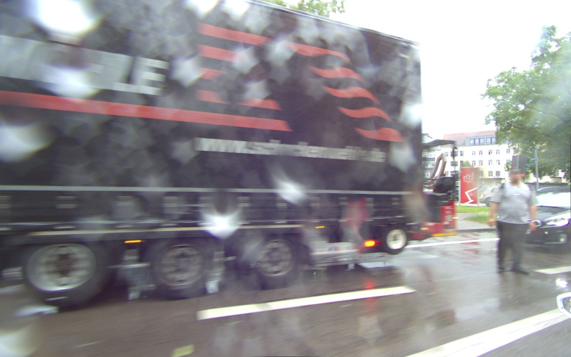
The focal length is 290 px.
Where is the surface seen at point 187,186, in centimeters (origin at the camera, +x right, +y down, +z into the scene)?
(-130, 8, 381)

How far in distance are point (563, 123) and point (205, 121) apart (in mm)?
17498

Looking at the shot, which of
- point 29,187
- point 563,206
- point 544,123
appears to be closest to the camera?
point 29,187

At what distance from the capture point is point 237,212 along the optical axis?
4.01 m

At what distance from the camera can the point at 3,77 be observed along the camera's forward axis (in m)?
3.17

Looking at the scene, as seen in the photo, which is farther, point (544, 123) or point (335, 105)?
point (544, 123)

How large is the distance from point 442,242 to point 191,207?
483 centimetres

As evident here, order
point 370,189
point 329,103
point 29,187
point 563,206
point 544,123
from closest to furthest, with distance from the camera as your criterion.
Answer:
point 29,187 < point 329,103 < point 370,189 < point 563,206 < point 544,123

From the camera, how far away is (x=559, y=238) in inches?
277

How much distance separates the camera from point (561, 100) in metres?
15.6

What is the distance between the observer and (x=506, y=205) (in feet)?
17.5

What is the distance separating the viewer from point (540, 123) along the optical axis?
16518 mm

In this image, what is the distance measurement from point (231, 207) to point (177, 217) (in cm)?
69

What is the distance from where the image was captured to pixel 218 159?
3.99m

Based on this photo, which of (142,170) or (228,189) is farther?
(228,189)

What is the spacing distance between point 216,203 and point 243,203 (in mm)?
361

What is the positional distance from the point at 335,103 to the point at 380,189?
1617 millimetres

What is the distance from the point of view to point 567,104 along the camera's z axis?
13902mm

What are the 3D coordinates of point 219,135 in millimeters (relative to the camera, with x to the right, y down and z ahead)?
(-917, -582, 3944)

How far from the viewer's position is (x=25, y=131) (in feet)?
10.5

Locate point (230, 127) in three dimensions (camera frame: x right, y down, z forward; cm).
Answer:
(-78, -69, 395)

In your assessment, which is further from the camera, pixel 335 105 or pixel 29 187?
pixel 335 105

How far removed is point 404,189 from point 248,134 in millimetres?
2910
